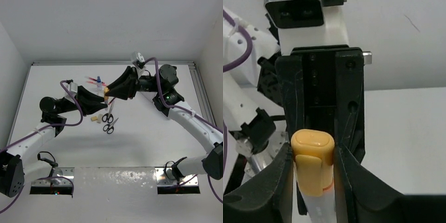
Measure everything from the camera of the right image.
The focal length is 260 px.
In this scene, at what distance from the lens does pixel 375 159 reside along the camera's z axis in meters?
0.618

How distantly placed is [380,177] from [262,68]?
0.375 m

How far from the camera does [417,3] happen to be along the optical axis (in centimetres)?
70.6

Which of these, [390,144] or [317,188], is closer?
[317,188]

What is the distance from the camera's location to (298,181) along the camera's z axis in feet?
0.483

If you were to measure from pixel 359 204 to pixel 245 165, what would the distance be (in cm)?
62.4

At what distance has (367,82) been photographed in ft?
2.940

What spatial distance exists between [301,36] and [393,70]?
0.682 m

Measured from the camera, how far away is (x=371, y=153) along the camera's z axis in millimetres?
632

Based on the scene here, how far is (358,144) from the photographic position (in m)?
0.238

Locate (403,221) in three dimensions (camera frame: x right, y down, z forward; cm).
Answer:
(1.1, 1.7, 4.2)

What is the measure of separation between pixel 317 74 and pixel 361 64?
40 millimetres

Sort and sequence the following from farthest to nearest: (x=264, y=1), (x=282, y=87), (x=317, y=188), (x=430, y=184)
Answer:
1. (x=430, y=184)
2. (x=282, y=87)
3. (x=264, y=1)
4. (x=317, y=188)

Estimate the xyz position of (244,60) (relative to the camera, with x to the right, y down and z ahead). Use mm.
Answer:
(-119, -68, 338)

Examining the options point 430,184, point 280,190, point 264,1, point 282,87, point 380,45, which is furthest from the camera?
point 380,45

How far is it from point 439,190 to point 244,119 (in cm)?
42.1

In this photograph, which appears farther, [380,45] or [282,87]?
[380,45]

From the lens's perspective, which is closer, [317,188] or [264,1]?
[317,188]

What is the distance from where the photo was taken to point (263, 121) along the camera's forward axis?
52.5cm

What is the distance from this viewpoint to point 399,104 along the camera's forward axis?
74.5 centimetres

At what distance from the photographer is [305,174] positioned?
0.463 feet

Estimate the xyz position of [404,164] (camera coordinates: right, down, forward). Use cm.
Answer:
(15.8, 12.0, 60.2)

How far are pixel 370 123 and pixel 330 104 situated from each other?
483 millimetres
